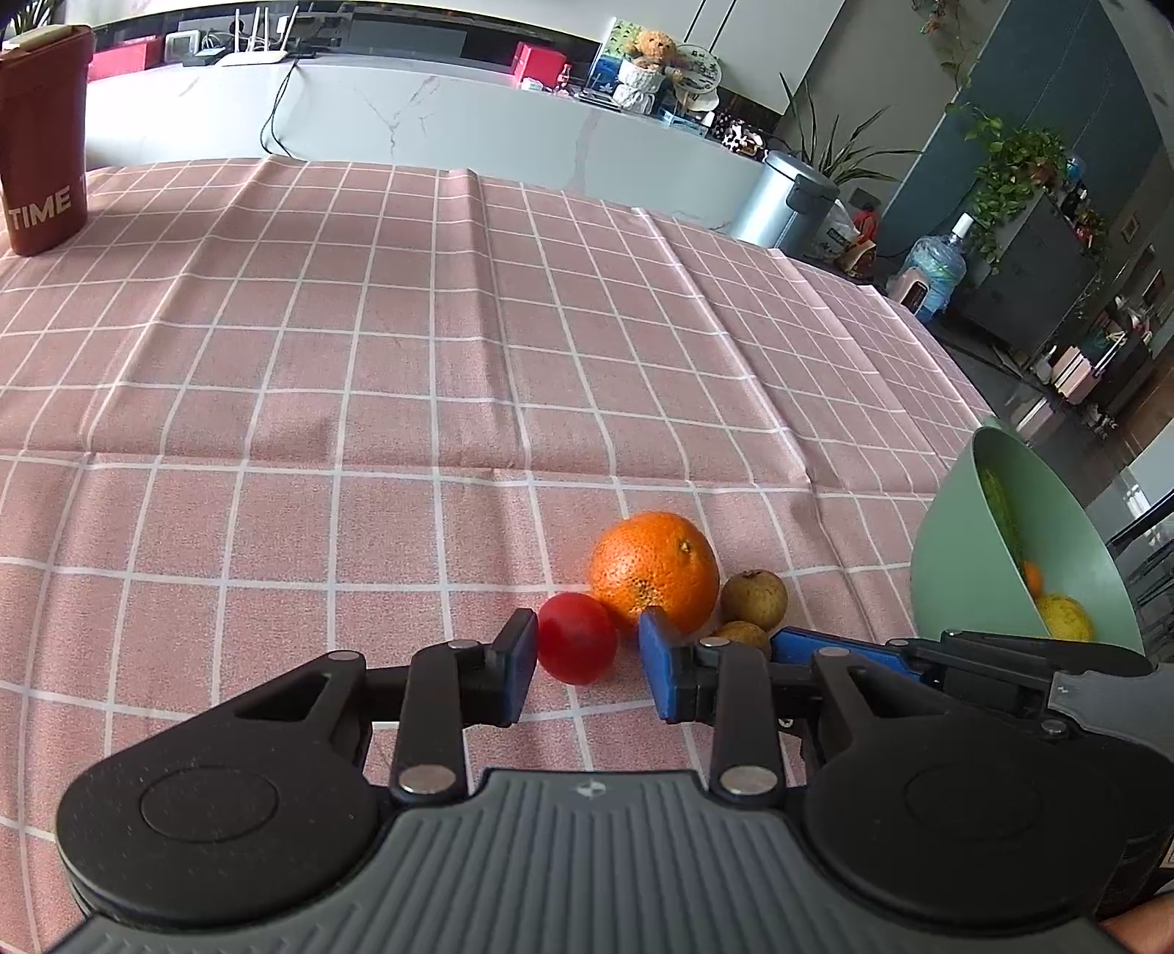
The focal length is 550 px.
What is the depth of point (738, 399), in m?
0.317
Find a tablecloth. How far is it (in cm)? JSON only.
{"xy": [439, 353], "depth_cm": 25.3}
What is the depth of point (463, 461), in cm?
21.6
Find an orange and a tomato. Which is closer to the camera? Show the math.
Orange: at (654, 570), depth ≈ 17.3 cm
Tomato: at (576, 648), depth ≈ 15.2 cm
Compare the depths: 15.2 < 17.3
Closer to the camera: tomato
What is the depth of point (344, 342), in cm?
23.7
